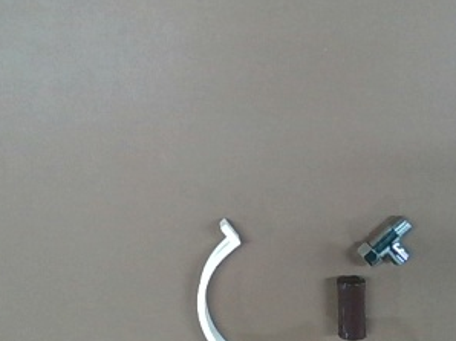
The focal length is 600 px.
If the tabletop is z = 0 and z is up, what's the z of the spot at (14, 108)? Its height is 0.0 centimetres.
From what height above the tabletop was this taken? It's 61.0 centimetres up.
